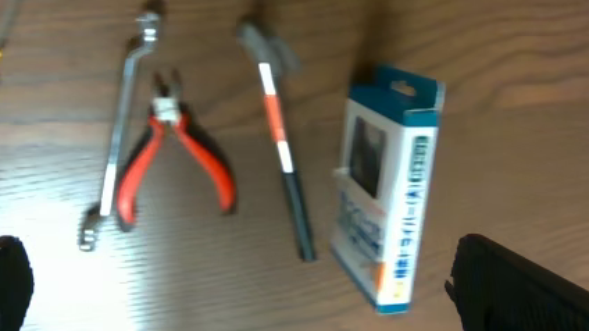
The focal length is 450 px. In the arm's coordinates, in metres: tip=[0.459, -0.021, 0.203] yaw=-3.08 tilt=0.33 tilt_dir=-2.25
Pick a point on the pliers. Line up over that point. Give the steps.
Pliers: pixel (170, 113)
Spot straight below the gripper: (162, 103)
Offset right in the picture ≈ 0.005 m
Offset up in the picture ≈ -0.007 m
Picture right, in the arm's axes = (cos(yaw), sin(yaw)) = (cos(-3.08), sin(-3.08)) = (-0.998, -0.062)
Picture up, in the arm's axes = (-sin(yaw), cos(yaw)) = (0.062, -0.998)
Move = offset right · picture right + offset up · picture up = 0.005 · (-0.998, -0.062) + (-0.007) · (0.062, -0.998) = (-0.005, 0.007) m
Target = tip + move = (0.459, -0.021) + (-0.005, 0.007) = (0.454, -0.014) m
Length of the move = √((-0.005)² + 0.007²) = 0.009 m
Lined up to begin with (within 0.02 m)? 0.009 < 0.02, so yes
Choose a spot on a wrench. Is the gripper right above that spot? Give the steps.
Wrench: pixel (150, 18)
Spot straight below the gripper: (162, 103)
Offset right in the picture ≈ -0.006 m
Offset up in the picture ≈ 0.052 m
Picture right, in the arm's axes = (cos(yaw), sin(yaw)) = (cos(-3.08), sin(-3.08)) = (-0.998, -0.062)
Picture up, in the arm's axes = (-sin(yaw), cos(yaw)) = (0.062, -0.998)
Move = offset right · picture right + offset up · picture up = -0.006 · (-0.998, -0.062) + 0.052 · (0.062, -0.998) = (0.009, -0.052) m
Target = tip + move = (0.459, -0.021) + (0.009, -0.052) = (0.468, -0.073) m
Length of the move = √(0.009² + (-0.052)²) = 0.053 m
Lined up (within 0.02 m)? 0.053 ≥ 0.02, so no
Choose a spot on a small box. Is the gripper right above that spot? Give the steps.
Small box: pixel (392, 117)
Spot straight below the gripper: (162, 103)
Offset right in the picture ≈ 0.129 m
Offset up in the picture ≈ -0.004 m
Picture right, in the arm's axes = (cos(yaw), sin(yaw)) = (cos(-3.08), sin(-3.08)) = (-0.998, -0.062)
Picture up, in the arm's axes = (-sin(yaw), cos(yaw)) = (0.062, -0.998)
Move = offset right · picture right + offset up · picture up = 0.129 · (-0.998, -0.062) + (-0.004) · (0.062, -0.998) = (-0.129, -0.004) m
Target = tip + move = (0.459, -0.021) + (-0.129, -0.004) = (0.330, -0.025) m
Length of the move = √((-0.129)² + (-0.004)²) = 0.129 m
Lined up (within 0.02 m)? 0.129 ≥ 0.02, so no
